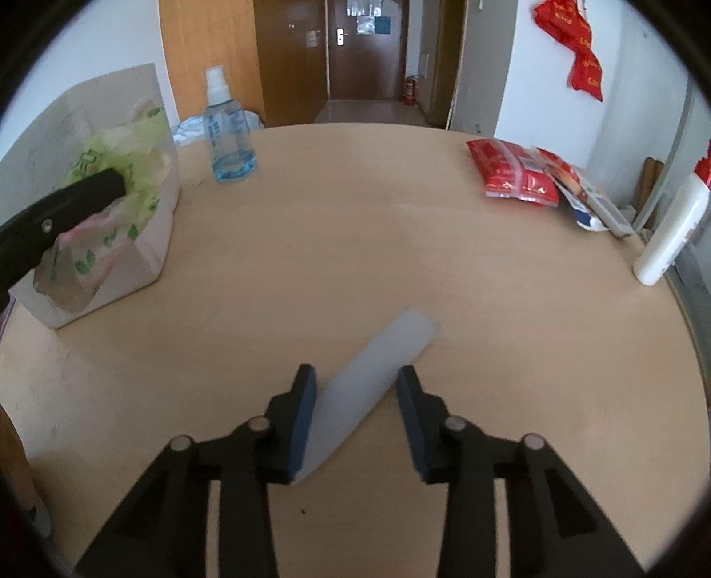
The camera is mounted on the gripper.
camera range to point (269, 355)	5 in
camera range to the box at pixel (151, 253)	6 in
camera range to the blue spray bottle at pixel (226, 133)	8 in
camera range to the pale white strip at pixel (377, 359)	5 in
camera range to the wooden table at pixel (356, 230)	7 in
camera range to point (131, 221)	5 in
